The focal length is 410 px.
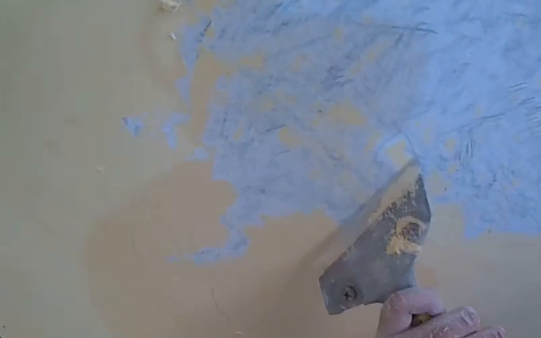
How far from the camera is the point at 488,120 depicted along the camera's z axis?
218 mm

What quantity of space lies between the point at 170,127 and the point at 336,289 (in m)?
0.15

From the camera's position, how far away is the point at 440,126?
21.3cm

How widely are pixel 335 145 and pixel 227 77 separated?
0.07 metres

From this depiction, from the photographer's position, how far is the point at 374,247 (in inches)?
9.41

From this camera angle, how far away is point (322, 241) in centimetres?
25.8

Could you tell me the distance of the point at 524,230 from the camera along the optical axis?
0.32 meters

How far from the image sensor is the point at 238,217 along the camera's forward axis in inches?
9.12

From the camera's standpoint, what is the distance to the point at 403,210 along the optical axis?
23.0cm

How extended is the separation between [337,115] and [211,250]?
4.39 inches

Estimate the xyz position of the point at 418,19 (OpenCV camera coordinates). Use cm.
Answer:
(6.3, -6.8, 16.7)

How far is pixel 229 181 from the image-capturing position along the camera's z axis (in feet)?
0.70

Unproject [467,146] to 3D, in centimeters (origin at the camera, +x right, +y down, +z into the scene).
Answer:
(11.8, -1.5, 23.0)

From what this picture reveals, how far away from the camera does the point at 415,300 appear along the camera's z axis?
0.704ft

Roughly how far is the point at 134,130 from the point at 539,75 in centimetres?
22.0

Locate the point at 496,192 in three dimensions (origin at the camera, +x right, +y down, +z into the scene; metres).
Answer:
(0.164, 0.015, 0.270)
